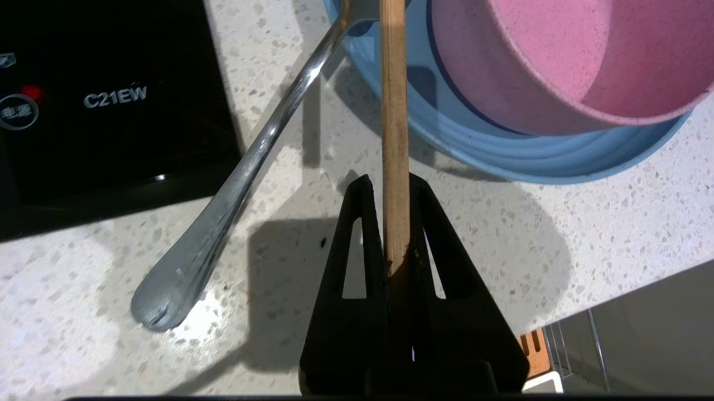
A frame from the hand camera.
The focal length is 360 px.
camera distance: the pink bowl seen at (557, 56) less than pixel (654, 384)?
Yep
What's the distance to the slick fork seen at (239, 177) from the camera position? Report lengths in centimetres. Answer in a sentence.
The depth of the slick fork seen at (239, 177) is 14.6 centimetres.
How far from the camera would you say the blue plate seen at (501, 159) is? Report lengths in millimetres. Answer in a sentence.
Relative to the camera, the blue plate seen at (501, 159) sits at a depth of 152 millimetres.
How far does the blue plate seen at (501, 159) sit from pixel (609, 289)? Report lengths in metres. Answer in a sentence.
The blue plate seen at (501, 159) lies at a distance from pixel (609, 289) of about 0.100 metres.
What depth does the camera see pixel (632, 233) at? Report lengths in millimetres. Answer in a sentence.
In this image, the depth of pixel (632, 233) is roughly 191 millimetres.
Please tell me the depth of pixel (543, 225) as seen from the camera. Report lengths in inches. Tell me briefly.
Measured from the camera, pixel (543, 225) is 7.1 inches away.
